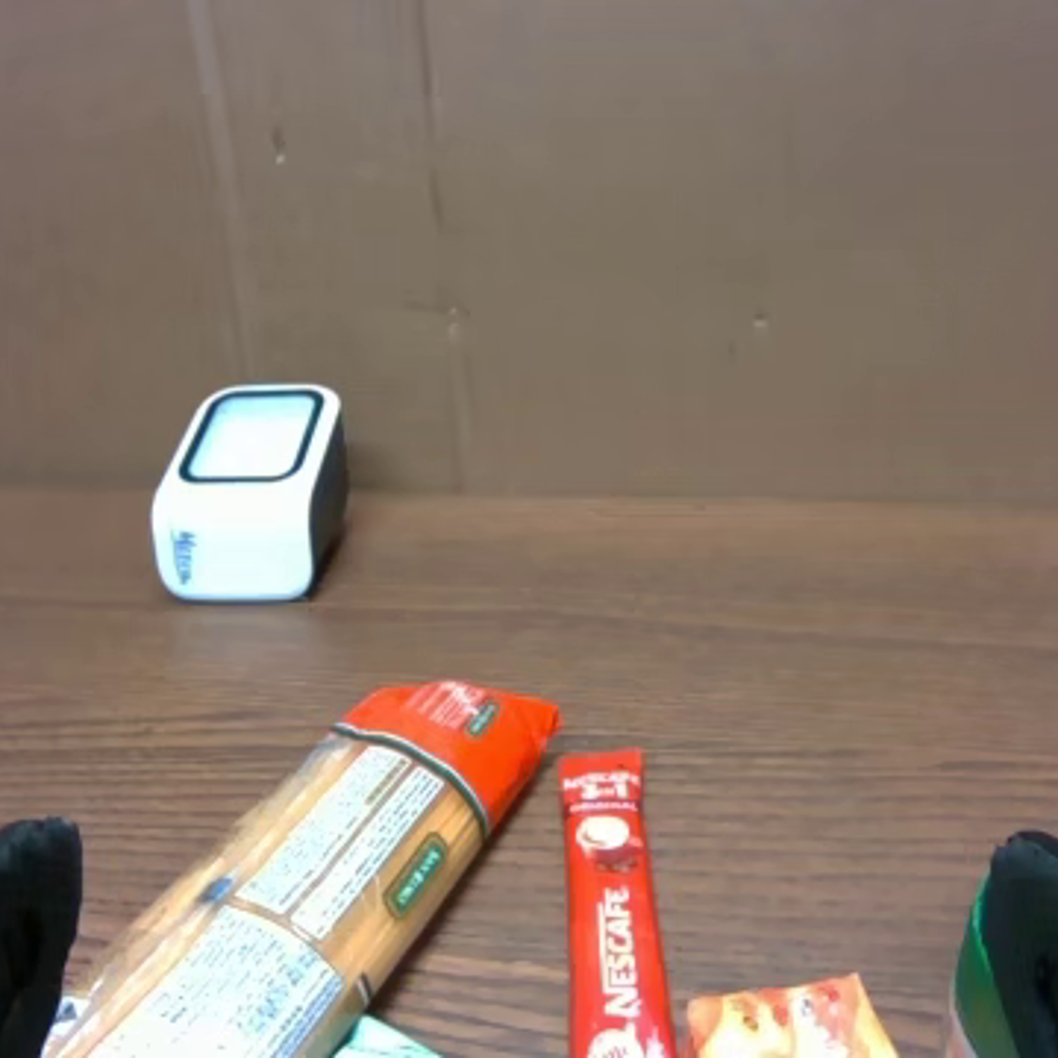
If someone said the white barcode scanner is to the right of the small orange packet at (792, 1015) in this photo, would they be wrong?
Yes
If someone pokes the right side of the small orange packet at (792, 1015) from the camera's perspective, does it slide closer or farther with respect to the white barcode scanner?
Closer
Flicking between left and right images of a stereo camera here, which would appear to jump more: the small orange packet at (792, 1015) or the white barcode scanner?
The small orange packet
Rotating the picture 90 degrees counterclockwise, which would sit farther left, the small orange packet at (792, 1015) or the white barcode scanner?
The white barcode scanner
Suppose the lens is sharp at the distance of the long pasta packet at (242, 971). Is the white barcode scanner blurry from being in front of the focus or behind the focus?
Behind the focus
